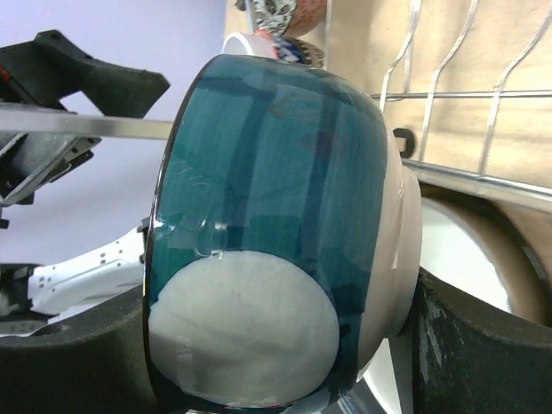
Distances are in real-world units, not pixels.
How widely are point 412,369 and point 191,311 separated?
61 millimetres

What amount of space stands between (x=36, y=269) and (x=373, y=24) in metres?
0.562

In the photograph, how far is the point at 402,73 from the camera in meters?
0.278

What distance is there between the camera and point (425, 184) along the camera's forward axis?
26.3 centimetres

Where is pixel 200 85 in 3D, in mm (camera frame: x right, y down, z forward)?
(-17, -28, 91)

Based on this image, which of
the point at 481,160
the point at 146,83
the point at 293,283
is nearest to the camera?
the point at 293,283

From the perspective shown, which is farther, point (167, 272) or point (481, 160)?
point (481, 160)

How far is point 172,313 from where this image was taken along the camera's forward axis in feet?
0.261

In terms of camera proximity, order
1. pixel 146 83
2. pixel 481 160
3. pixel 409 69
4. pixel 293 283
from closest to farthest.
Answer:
pixel 293 283 → pixel 481 160 → pixel 409 69 → pixel 146 83

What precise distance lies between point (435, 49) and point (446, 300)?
0.697ft

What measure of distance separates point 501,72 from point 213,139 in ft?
0.631

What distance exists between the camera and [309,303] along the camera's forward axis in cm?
7.9

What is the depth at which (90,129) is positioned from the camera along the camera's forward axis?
0.197m

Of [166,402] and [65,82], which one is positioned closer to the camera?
[166,402]

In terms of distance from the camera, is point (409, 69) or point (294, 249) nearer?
point (294, 249)

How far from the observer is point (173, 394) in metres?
0.086

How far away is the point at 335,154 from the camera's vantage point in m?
0.083

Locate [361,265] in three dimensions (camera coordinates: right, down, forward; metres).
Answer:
(0.019, 0.013, 0.083)

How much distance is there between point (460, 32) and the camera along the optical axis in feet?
0.753

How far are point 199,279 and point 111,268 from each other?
0.510m

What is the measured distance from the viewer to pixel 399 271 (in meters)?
0.094

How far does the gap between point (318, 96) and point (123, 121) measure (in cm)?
13.9

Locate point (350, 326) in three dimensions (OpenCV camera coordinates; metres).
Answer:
(0.016, 0.026, 0.083)
